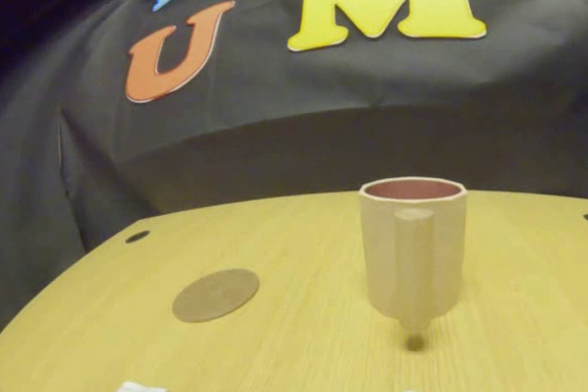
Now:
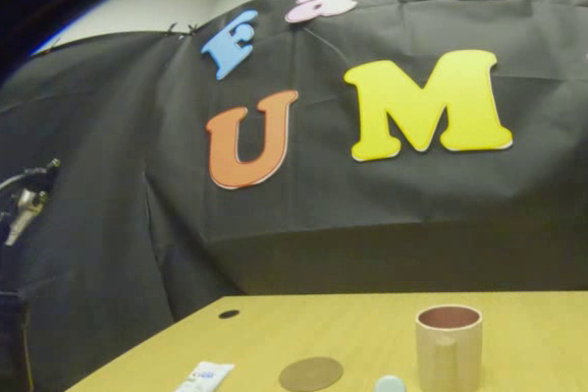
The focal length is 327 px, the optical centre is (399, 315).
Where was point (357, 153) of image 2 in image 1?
[294, 43]
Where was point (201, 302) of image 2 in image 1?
[113, 231]
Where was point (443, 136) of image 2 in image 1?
[402, 24]
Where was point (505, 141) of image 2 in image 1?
[478, 31]
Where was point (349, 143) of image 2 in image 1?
[285, 35]
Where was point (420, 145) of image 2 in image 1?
[372, 32]
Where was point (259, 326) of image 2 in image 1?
[167, 245]
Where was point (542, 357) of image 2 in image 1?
[534, 262]
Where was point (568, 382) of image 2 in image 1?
[577, 294]
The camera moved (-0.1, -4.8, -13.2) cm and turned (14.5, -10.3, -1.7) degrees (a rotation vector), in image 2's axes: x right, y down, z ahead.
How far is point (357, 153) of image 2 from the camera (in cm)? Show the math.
In image 1: (294, 43)
Lens distortion: too large to triangulate
Estimated depth ≈ 64.5 cm
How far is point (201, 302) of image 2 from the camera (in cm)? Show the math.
In image 1: (113, 231)
Lens distortion: too large to triangulate
Estimated depth ≈ 86.6 cm
